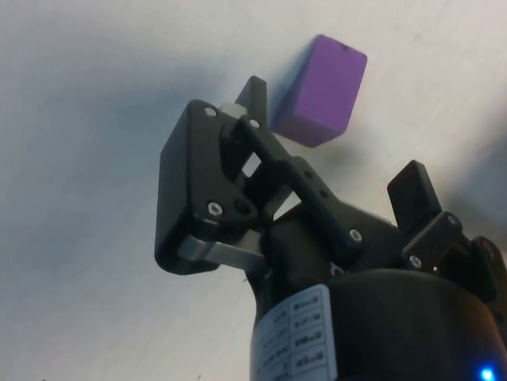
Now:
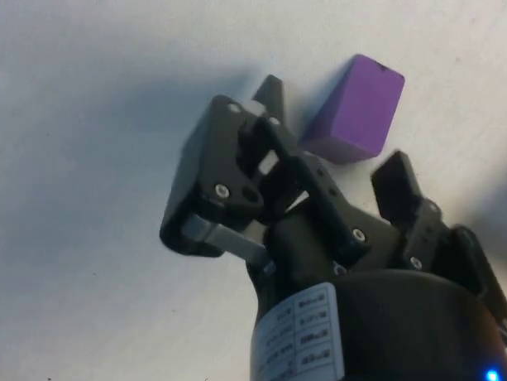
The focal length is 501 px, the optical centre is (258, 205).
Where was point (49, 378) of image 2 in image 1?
[43, 380]
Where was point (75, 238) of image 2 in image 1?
[61, 235]
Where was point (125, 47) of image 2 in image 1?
[95, 39]
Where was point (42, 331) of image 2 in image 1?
[35, 332]
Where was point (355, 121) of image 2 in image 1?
[319, 99]
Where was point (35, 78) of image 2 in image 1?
[11, 74]
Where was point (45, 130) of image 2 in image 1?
[25, 125]
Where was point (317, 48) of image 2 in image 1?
[279, 31]
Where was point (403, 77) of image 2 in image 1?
[365, 56]
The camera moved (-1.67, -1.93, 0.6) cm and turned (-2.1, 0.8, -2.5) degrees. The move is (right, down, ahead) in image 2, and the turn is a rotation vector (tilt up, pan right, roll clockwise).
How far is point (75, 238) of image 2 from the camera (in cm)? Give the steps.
Match in image 1: (61, 235)
Lens distortion: small
With the camera's turn undone = (61, 235) rotated by (2.1, -0.8, 2.5) degrees = (52, 208)
Parallax in y = 208 − 238 = -30 px
Pixels from centre = 208 − 205 = 3 px
Depth = (focal length × move down − pixels from centre × move ahead) / parallax = (501 × (-1.93) − 3 × 0.6) / (-30) = (-966.93 − 1.8) / (-30) = -968.73 / (-30) = 32.3 cm
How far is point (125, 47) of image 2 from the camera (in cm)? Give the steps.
Match in image 1: (95, 39)
Lens distortion: small
With the camera's turn undone = (95, 39) rotated by (2.1, -0.8, 2.5) degrees = (93, 10)
Parallax in y = 10 − 47 = -37 px
Pixels from centre = 10 − 205 = -195 px
Depth = (focal length × move down − pixels from centre × move ahead) / parallax = (501 × (-1.93) − (-195) × 0.6) / (-37) = (-966.93 − (-117)) / (-37) = -849.93 / (-37) = 23.0 cm
